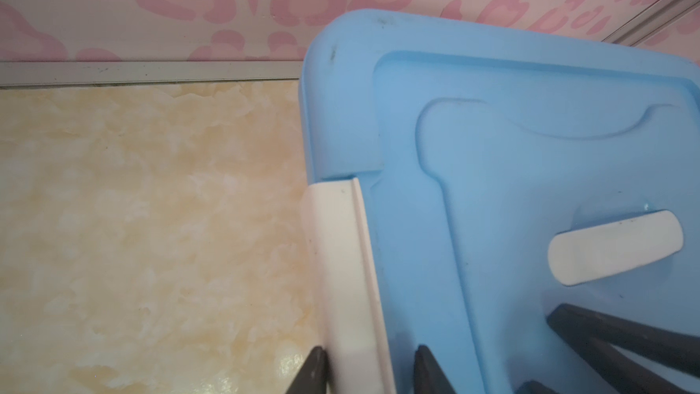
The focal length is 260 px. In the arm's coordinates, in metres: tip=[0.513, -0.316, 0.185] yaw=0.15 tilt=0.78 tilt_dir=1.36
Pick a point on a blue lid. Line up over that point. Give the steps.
Blue lid: pixel (505, 137)
Where the gripper would land: (365, 363)
Error right in the image ~ 0.071 m
Error up in the image ~ 0.091 m
Image right, in the arm's axes = (cos(yaw), sin(yaw)) = (cos(0.15), sin(0.15)) = (0.989, 0.149)
Image up, in the arm's axes = (-sin(yaw), cos(yaw)) = (-0.149, 0.989)
Move = error right * image right + error up * image up = 0.071 * (0.989, 0.149) + 0.091 * (-0.149, 0.989) = (0.057, 0.101) m
New position = tip + move = (0.513, -0.316) + (0.057, 0.101) = (0.570, -0.215) m
Distance to move = sqrt(0.057**2 + 0.101**2) = 0.116 m
Lined up before moving (within 0.02 m)? 0.116 >= 0.02, so no
